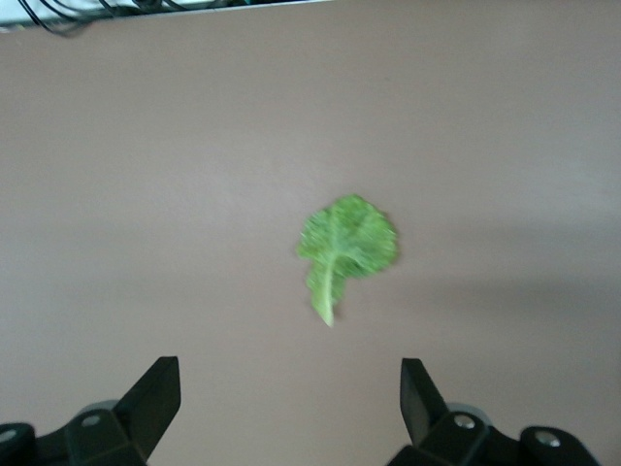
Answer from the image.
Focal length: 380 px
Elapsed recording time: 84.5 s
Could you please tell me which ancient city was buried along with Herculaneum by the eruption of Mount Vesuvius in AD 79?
Pompeii
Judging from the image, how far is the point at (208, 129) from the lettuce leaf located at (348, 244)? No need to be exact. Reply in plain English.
Roughly 26 cm in a straight line.
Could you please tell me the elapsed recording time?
The elapsed recording time is 84.5 seconds.
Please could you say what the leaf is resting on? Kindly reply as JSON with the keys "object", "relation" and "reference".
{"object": "leaf", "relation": "on", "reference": "plain beige-grey surface"}
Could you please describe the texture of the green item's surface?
Crinkled, with pale veins
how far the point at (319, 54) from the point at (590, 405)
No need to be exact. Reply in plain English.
57 cm or so.
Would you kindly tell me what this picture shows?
A green leaf that looks like lettuce lies on a plain beige-grey surface, with two black gripper fingers at the bottom and some dark cables at the top left.
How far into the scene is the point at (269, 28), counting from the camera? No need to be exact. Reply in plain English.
The point at (269, 28) sits about 52 cm away.
